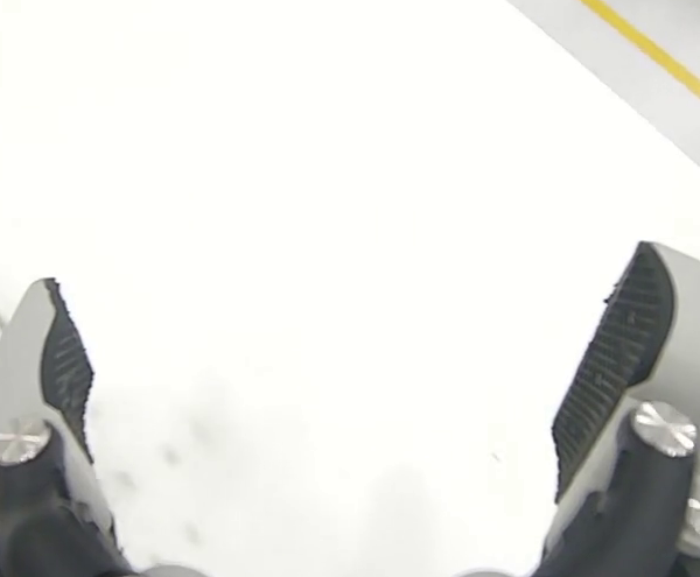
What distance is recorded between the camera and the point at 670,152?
0.349 metres

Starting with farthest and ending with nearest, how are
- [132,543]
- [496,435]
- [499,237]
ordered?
[499,237], [496,435], [132,543]

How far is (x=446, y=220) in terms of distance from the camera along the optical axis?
0.282 meters

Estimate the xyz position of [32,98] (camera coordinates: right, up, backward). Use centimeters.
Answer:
(-15.6, 9.4, -25.3)

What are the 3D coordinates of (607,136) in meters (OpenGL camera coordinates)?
(0.158, 0.093, -0.343)

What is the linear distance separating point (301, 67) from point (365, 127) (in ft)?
0.178

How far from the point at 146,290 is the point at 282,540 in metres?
0.109

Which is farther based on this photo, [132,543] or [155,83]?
[155,83]

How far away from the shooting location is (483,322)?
260 mm

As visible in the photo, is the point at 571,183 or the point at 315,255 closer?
the point at 315,255

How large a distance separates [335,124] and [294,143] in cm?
2.8

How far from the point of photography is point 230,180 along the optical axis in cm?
26.0

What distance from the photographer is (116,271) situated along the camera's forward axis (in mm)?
224

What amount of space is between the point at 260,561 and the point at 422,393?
0.090m

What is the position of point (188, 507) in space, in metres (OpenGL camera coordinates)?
(-0.055, -0.076, -0.193)

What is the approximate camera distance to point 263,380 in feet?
0.724

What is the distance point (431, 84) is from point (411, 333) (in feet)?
0.536

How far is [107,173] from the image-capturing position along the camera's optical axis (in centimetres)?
24.5

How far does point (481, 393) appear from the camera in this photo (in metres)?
0.244

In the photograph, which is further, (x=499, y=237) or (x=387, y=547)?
(x=499, y=237)

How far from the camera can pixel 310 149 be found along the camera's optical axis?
0.923ft

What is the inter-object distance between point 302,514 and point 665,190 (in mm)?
277

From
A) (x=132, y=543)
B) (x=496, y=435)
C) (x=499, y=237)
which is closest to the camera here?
(x=132, y=543)
